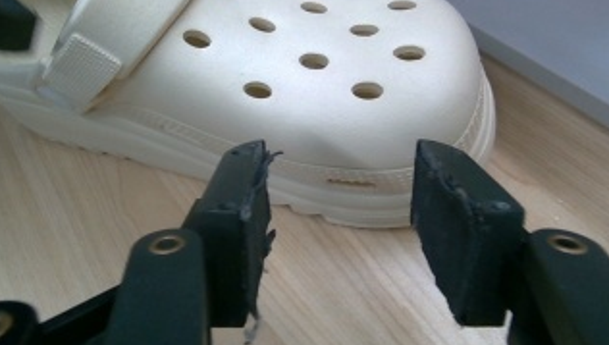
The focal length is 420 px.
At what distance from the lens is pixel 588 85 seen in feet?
0.579

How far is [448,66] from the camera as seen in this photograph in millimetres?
129

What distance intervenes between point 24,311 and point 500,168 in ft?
0.566

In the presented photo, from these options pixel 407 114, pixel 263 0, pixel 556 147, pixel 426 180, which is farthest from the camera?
pixel 556 147

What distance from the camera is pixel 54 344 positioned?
0.062 metres

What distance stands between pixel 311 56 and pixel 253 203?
7.7cm

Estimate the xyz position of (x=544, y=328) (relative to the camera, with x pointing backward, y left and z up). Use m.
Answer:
(-0.067, -0.038, -0.025)

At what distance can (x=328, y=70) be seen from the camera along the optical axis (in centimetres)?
13.2

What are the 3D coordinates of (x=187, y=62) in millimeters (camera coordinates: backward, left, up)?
(-141, 40, 38)

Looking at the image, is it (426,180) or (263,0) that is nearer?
(426,180)

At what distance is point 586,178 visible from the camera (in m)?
0.169

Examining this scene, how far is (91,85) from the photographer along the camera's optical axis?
0.148m

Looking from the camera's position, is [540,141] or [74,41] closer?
[74,41]

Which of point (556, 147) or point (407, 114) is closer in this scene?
point (407, 114)

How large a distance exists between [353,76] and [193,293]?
0.093 m

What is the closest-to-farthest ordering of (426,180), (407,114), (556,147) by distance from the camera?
(426,180) → (407,114) → (556,147)

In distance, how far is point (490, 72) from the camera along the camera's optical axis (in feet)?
0.660

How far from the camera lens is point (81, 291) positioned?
0.189 m

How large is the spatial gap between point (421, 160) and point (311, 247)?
92mm

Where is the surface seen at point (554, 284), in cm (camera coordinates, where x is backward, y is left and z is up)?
(-6.2, -3.7, -1.6)

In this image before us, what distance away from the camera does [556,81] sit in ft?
0.606

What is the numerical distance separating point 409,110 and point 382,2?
4.4cm
